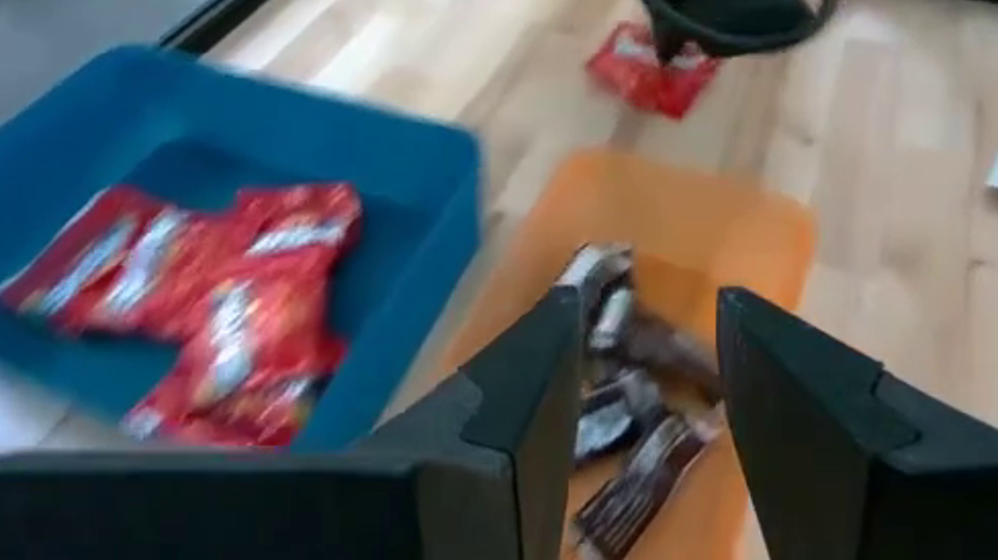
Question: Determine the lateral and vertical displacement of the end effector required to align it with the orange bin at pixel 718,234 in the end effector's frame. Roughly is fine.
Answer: right by 6 cm and down by 8 cm

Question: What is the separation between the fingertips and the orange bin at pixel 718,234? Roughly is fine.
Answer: ~24 cm

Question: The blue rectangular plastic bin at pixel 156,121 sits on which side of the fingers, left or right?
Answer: left

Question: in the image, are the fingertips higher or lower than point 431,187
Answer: lower

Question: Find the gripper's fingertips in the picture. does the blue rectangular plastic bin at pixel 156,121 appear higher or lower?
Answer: higher

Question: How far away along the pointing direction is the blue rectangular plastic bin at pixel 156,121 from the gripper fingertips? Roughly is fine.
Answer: ~32 cm

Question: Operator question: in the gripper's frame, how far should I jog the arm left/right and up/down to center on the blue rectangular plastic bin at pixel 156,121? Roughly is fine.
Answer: left by 29 cm and down by 4 cm

